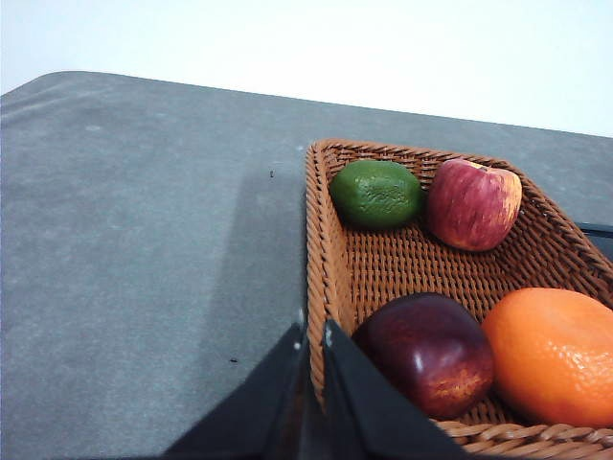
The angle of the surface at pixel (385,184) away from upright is 46 deg.
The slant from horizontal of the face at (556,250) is 67 deg.
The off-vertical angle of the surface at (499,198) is 32 deg.
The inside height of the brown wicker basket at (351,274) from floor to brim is 2.2 in.
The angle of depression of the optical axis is 33 deg.
